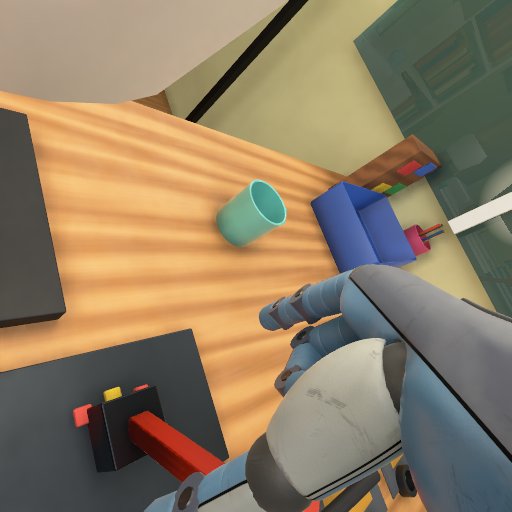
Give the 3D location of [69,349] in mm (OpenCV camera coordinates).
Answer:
(-188, 94, 346)

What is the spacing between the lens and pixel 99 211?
43.8 centimetres

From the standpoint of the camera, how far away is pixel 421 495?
0.062m

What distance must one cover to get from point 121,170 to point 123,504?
0.398 metres

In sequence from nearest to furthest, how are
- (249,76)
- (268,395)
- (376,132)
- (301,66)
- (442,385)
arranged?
(442,385) < (268,395) < (376,132) < (301,66) < (249,76)

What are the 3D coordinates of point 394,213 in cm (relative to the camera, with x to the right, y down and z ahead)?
(41.7, -12.8, 103.8)

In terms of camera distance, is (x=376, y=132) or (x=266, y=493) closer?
(x=266, y=493)

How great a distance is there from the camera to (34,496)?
0.896ft

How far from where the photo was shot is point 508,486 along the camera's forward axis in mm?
47

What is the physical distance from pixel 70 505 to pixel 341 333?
29.9cm

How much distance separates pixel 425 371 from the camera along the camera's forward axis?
6.5 centimetres

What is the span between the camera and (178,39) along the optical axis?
0.350 feet

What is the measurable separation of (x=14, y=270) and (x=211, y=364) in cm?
25.3

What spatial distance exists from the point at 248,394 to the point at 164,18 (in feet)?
1.534

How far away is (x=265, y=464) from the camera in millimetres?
81

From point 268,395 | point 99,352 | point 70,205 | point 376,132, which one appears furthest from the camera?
point 376,132

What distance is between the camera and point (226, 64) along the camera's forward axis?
1.615 m

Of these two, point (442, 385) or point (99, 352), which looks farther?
point (99, 352)

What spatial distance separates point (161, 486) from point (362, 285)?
1.136 feet

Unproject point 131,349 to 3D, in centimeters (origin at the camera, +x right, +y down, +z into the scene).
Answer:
(-13.7, 10.3, 37.9)

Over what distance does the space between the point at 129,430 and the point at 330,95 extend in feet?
4.221

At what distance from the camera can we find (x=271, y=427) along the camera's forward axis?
0.084 meters

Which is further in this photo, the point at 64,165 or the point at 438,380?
the point at 64,165
